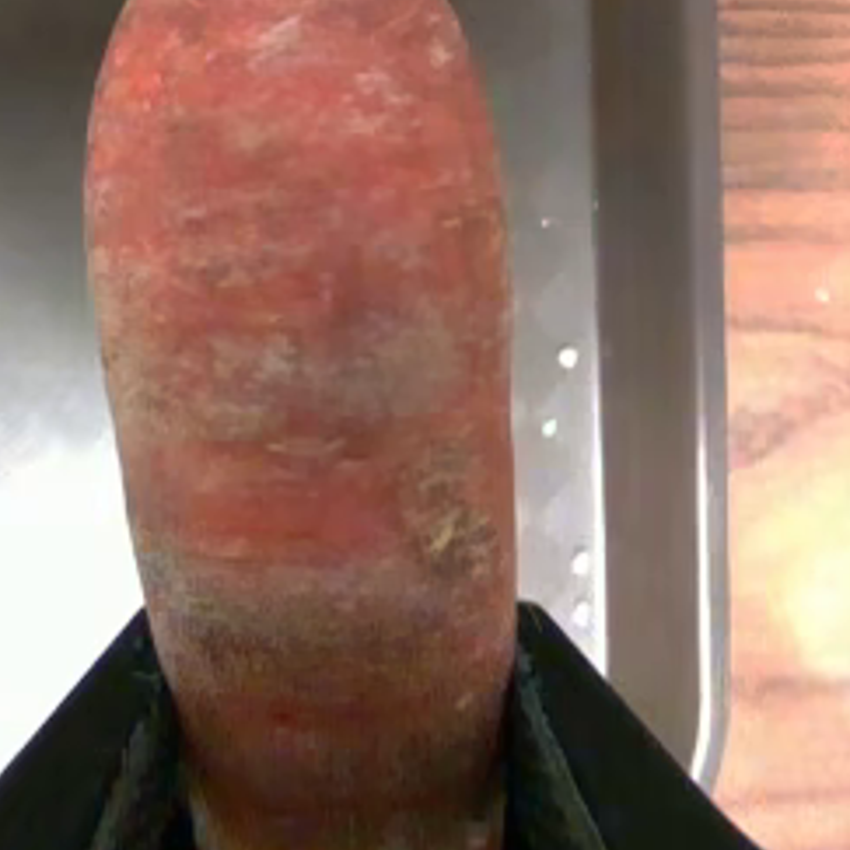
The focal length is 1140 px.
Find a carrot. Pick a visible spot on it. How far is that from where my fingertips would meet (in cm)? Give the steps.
Where the fingertips would meet: at (315, 663), depth ≈ 9.5 cm
Carrot: at (292, 148), depth ≈ 6.7 cm
Forward = object depth − fingertip depth = 6.7 − 9.5 = -2.8 cm
Right of the fingertips ≈ -0.1 cm
Down from the fingertips ≈ -4.0 cm
Distance = √(forward² + right² + down²) = √((-2.8)² + (-0.1)² + (-4.0)²) = 4.9 cm
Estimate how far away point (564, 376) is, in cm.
18.3
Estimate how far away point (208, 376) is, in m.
0.070
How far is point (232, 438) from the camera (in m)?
0.070
